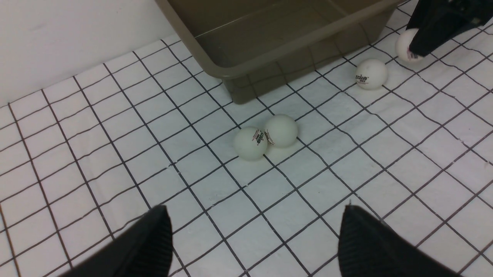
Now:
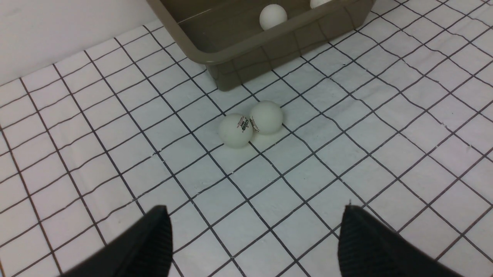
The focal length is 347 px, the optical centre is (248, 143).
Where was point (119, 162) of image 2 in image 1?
[136, 173]
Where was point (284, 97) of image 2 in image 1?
[299, 110]
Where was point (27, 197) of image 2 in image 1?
[46, 206]
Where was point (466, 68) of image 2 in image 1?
[482, 83]
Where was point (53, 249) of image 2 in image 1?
[70, 258]
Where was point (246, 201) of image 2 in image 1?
[260, 214]
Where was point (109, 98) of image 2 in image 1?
[127, 110]
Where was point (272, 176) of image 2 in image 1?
[286, 189]
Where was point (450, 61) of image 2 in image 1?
[466, 76]
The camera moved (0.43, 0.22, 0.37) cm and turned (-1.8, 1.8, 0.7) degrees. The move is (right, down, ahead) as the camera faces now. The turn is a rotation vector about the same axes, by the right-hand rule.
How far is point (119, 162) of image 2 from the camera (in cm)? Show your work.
In image 1: (136, 173)
Lens distortion: small
With the camera's turn undone = (136, 173) rotated by (1.8, -1.8, -0.7) degrees = (124, 164)
Parallax in x = 124 - 119 = 5 px, too small to triangulate
Estimated depth ≈ 41.3 cm
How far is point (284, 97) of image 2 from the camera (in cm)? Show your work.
In image 1: (299, 110)
Lens distortion: small
With the camera's turn undone = (299, 110) rotated by (1.8, -1.8, -0.7) degrees = (288, 99)
Parallax in x = 288 - 284 = 4 px, too small to triangulate
Estimated depth ≈ 45.4 cm
